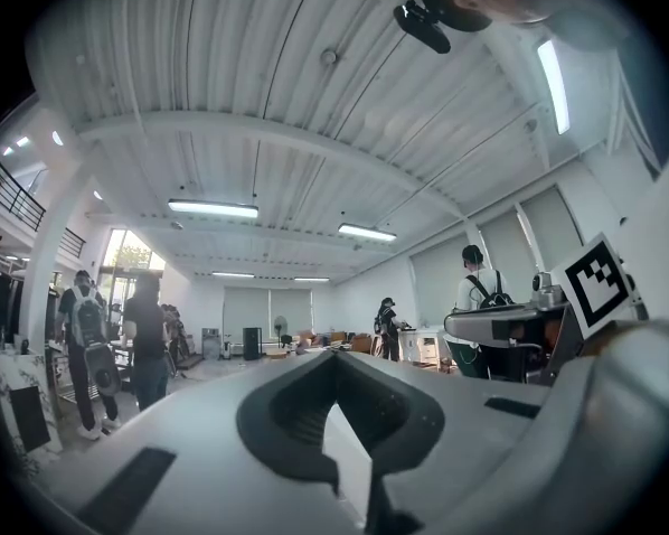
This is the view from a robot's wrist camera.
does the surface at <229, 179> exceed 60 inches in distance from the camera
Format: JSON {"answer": true}
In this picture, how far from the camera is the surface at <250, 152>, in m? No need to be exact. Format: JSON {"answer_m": 1.57}
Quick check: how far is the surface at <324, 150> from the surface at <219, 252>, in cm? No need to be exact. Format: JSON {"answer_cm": 373}
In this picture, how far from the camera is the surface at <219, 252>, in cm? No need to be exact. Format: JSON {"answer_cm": 383}
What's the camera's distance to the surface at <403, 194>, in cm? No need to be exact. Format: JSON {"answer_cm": 252}
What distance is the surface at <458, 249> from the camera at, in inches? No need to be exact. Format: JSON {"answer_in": 127}
